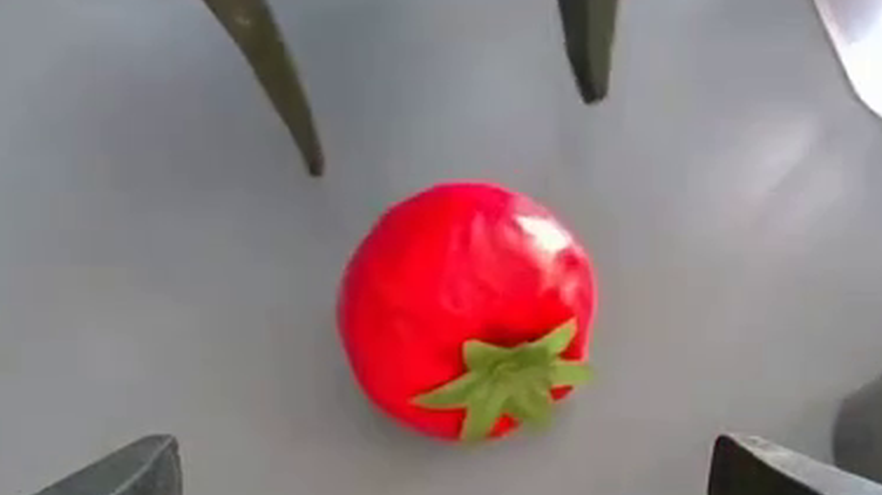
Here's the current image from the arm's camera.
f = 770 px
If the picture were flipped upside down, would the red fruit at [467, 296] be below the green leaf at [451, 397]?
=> yes
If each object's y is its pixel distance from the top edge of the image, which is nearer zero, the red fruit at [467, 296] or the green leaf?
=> the red fruit
